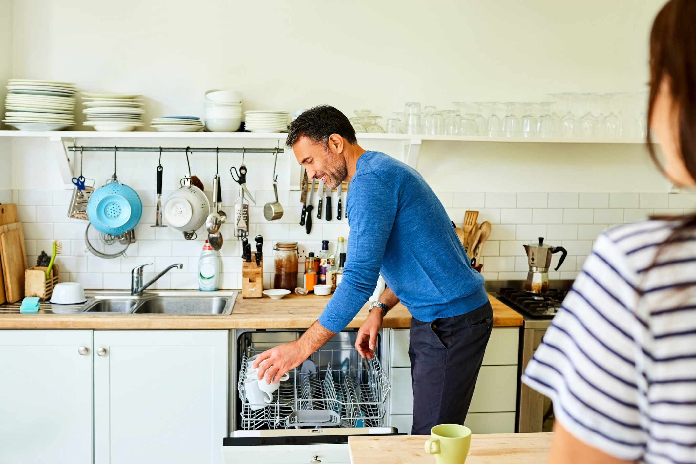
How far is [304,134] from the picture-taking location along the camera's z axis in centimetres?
220

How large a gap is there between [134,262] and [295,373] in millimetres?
1175

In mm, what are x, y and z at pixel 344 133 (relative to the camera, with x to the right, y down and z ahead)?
(-14, -343, 2188)

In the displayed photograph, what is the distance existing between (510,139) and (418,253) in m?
1.20

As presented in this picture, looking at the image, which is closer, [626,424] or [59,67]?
[626,424]

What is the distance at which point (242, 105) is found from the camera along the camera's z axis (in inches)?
123

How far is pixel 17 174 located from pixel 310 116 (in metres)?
1.78

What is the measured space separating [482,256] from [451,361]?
1.26 metres

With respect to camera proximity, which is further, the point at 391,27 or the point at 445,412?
the point at 391,27

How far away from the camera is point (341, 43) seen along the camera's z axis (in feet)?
10.4

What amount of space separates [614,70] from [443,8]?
38.2 inches

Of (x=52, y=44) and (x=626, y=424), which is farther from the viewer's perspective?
(x=52, y=44)

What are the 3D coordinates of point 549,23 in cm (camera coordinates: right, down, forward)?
(105, -109, 326)

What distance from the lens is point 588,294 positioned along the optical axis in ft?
2.12

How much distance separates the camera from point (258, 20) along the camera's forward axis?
313 centimetres

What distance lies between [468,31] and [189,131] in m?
1.50

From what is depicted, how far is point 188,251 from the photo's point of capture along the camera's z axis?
321 centimetres

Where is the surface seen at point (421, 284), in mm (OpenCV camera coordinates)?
(249, 178, 2121)

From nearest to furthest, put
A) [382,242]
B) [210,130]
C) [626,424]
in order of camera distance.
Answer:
[626,424], [382,242], [210,130]

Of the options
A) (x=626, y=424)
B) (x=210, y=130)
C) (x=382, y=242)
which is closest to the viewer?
(x=626, y=424)

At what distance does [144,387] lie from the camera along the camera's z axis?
2619 mm

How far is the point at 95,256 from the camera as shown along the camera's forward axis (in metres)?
3.16

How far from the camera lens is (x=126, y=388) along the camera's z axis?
2.62 meters
